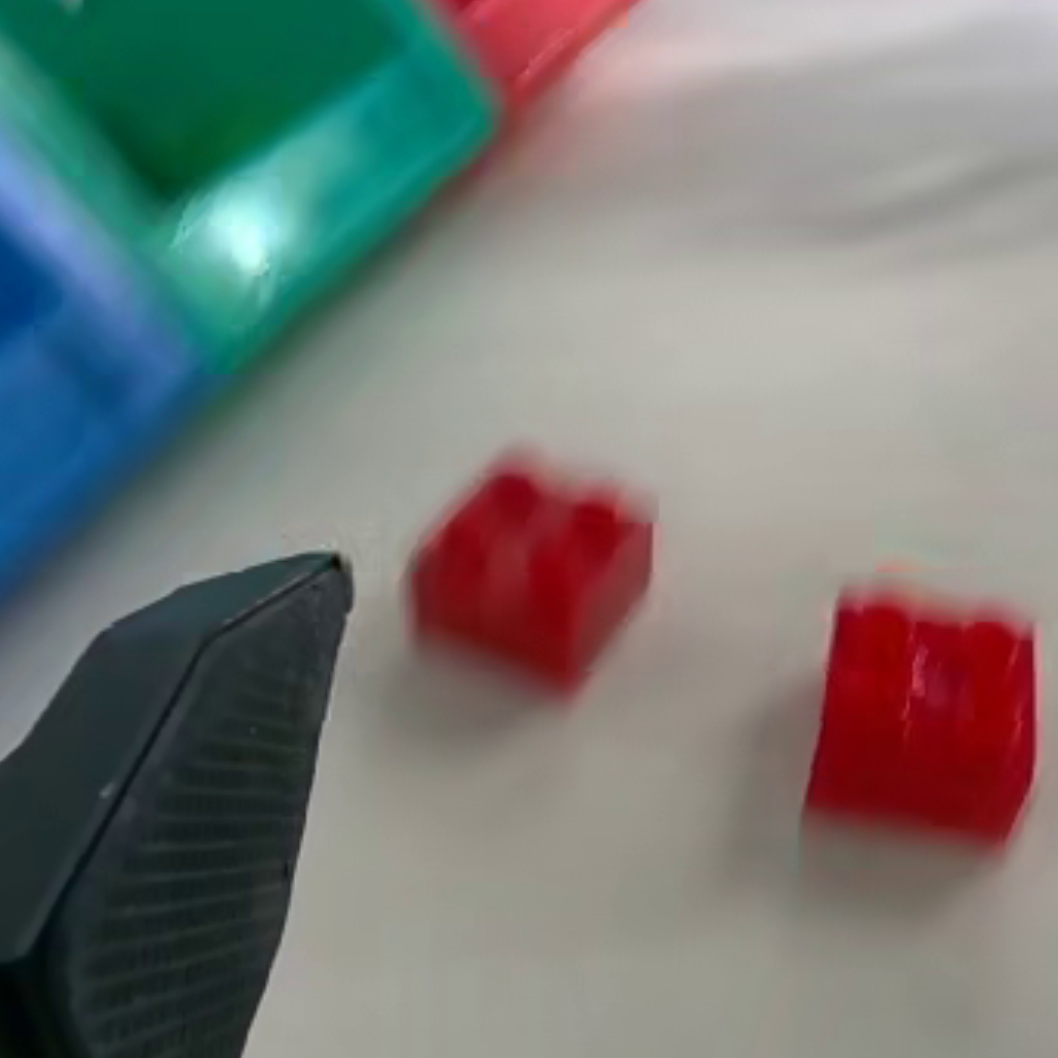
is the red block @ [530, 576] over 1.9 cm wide Yes.
